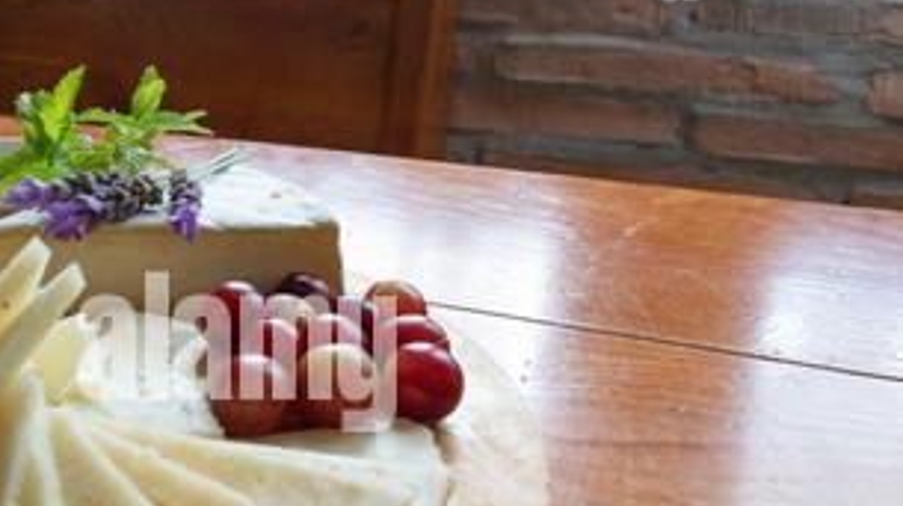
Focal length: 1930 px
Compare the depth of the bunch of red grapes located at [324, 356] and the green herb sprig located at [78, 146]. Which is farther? The green herb sprig is the farther one.
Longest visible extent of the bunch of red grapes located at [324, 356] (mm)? Roughly 71 mm at its longest.
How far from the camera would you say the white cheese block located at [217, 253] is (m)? Somewhere near 0.631 m.
